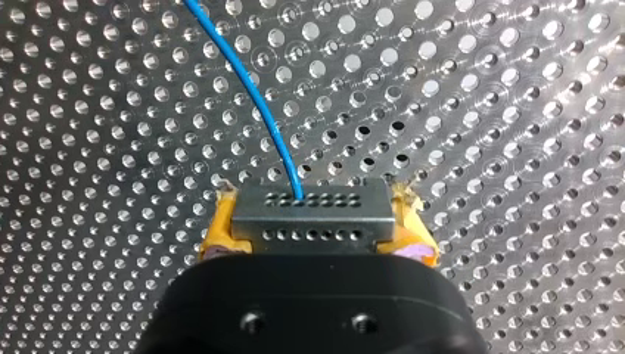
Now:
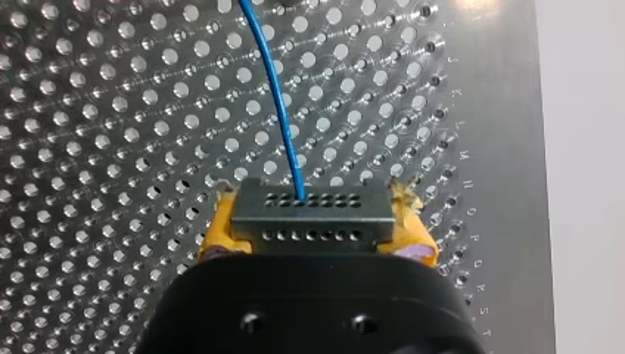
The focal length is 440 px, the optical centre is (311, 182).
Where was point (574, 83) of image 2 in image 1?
out of view
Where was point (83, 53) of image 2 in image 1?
out of view
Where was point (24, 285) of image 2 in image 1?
hidden
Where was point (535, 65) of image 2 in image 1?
out of view
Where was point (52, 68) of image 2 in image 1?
out of view
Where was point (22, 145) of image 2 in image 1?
[441, 31]
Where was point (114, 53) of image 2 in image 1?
out of view
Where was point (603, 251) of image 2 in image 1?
out of view
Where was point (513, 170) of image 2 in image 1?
out of view
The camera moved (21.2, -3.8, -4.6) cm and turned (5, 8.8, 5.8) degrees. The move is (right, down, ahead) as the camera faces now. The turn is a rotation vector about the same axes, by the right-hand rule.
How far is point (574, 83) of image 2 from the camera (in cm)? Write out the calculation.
In image 1: out of view, so can't triangulate
Estimated depth ~ 27.8 cm
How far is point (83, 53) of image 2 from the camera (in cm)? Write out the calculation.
In image 1: out of view, so can't triangulate
Estimated depth ~ 26.8 cm
